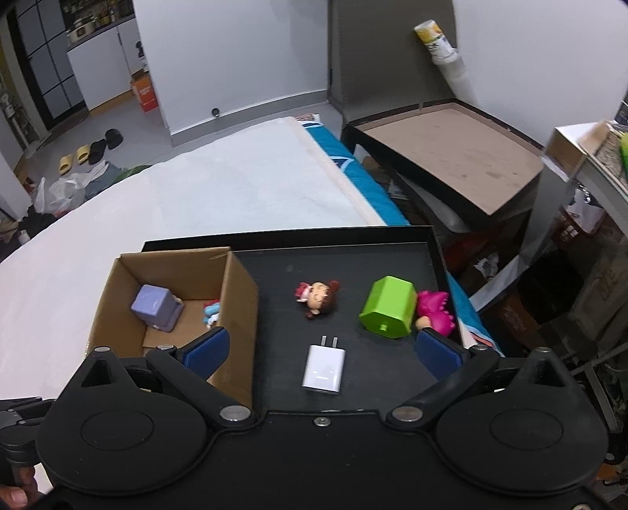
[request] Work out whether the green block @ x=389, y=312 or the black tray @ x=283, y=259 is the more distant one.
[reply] The black tray.
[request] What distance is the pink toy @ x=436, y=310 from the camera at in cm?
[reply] 30.8 cm.
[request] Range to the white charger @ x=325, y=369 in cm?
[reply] 28.5 cm.
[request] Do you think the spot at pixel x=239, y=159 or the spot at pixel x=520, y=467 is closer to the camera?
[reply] The spot at pixel x=520, y=467.
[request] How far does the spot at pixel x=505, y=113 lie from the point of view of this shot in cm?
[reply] 62.3 cm.
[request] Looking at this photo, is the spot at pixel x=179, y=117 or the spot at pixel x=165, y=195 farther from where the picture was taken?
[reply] The spot at pixel x=179, y=117.
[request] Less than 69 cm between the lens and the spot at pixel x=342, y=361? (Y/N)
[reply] Y.
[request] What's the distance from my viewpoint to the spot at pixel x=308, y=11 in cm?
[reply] 107.2 cm.
